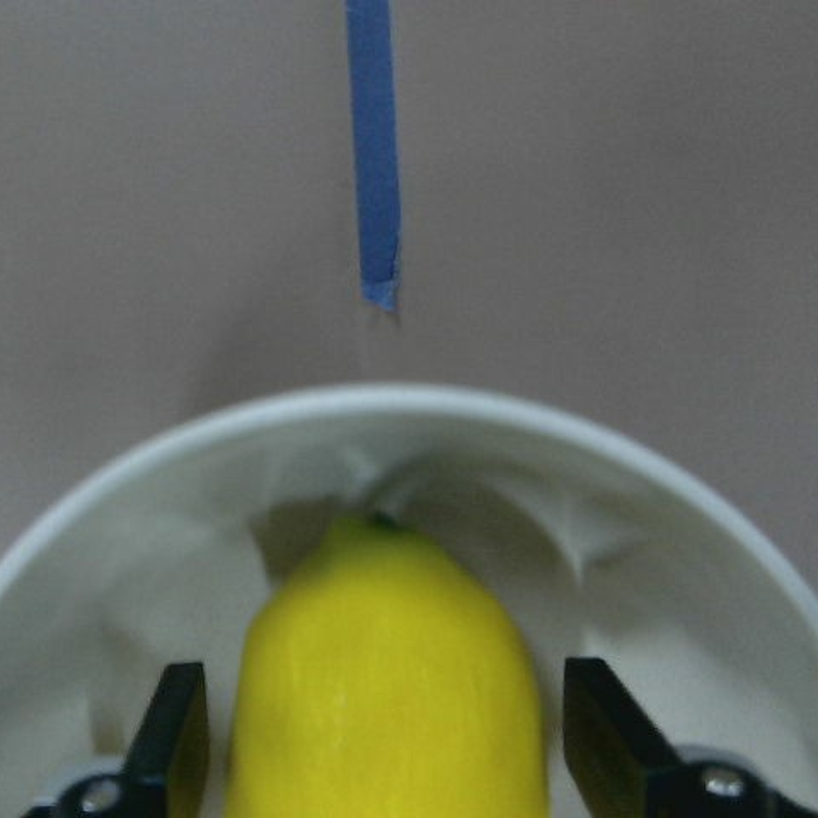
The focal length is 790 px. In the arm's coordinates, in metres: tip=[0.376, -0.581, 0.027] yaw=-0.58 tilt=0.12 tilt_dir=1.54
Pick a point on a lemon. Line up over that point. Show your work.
Lemon: pixel (380, 667)
Going straight down, the gripper lands at: (382, 694)
Error right in the image ~ 0.000 m
Error up in the image ~ 0.014 m
Image right, in the arm's axes = (cos(yaw), sin(yaw)) = (cos(-0.58), sin(-0.58)) = (0.836, -0.548)
Image up, in the arm's axes = (-sin(yaw), cos(yaw)) = (0.548, 0.836)
Move = error right * image right + error up * image up = 0.000 * (0.836, -0.548) + 0.014 * (0.548, 0.836) = (0.008, 0.012) m
Target = tip + move = (0.376, -0.581) + (0.008, 0.012) = (0.384, -0.569) m
Length of the move = sqrt(0.008**2 + 0.012**2) = 0.014 m
Already lined up (within 0.02 m)? 0.014 < 0.02, so yes
